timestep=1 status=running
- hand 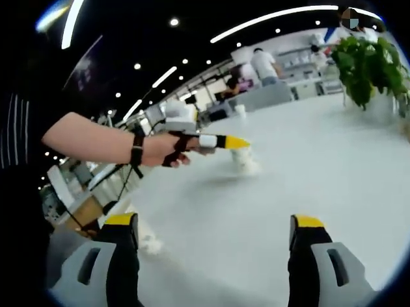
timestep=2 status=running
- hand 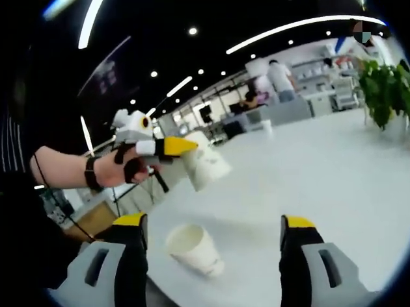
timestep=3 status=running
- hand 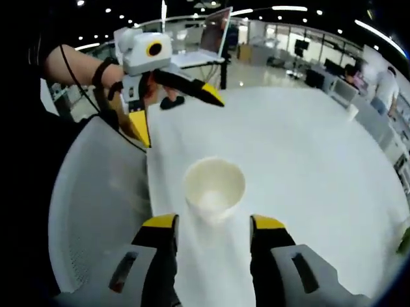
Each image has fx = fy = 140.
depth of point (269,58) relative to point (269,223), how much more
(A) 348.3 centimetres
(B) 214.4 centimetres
A

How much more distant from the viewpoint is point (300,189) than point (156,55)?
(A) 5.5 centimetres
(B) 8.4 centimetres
B

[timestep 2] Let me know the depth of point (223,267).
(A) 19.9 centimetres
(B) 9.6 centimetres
A

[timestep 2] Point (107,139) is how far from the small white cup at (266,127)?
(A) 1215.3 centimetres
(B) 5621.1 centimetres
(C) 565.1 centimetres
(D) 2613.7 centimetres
C

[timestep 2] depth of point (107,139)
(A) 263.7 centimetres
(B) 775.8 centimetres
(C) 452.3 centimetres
C

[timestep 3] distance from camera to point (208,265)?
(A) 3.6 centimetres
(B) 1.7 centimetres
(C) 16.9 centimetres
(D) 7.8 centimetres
C

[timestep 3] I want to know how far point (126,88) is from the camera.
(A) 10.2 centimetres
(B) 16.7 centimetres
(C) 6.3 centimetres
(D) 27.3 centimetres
B

